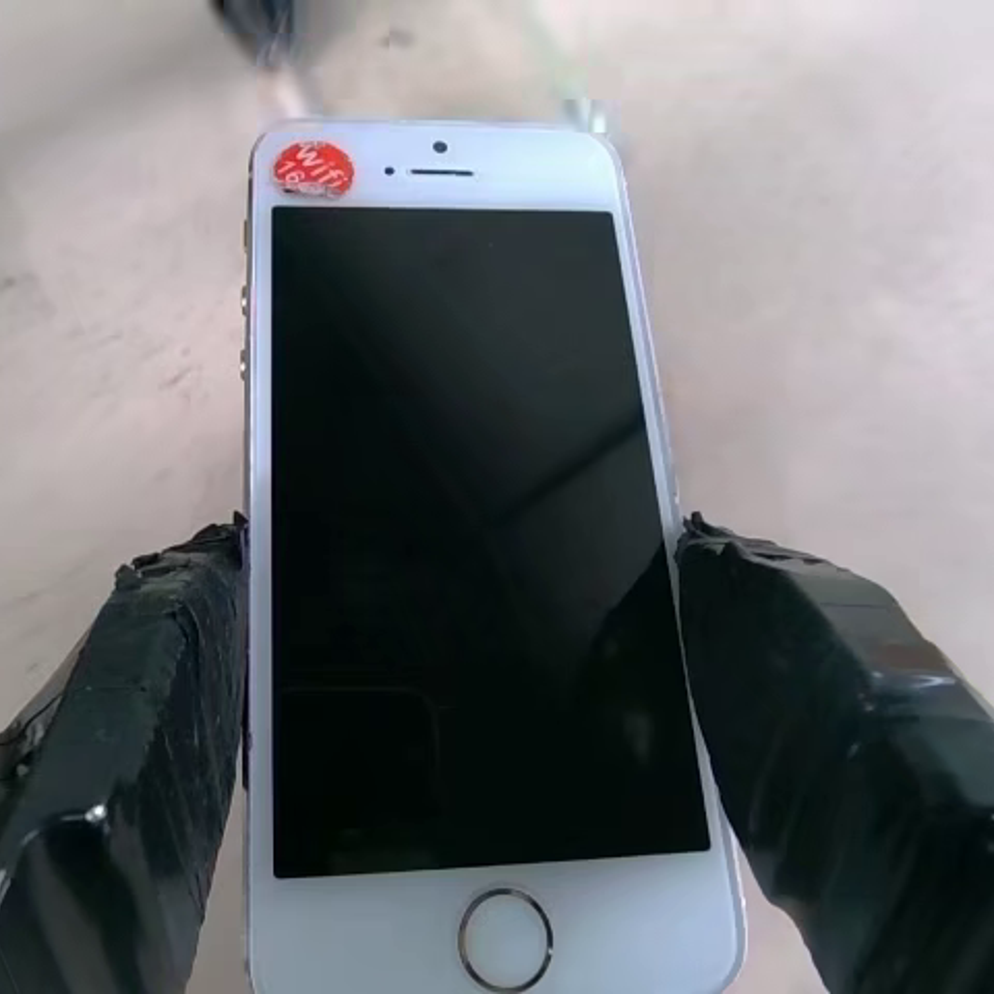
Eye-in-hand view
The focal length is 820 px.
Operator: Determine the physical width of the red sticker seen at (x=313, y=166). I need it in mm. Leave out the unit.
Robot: 11
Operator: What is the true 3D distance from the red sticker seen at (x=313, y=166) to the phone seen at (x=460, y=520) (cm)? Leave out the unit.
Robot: 5.5
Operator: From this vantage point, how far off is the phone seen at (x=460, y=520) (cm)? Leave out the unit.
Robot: 9.8
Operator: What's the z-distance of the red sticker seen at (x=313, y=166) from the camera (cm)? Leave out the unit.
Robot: 11.4
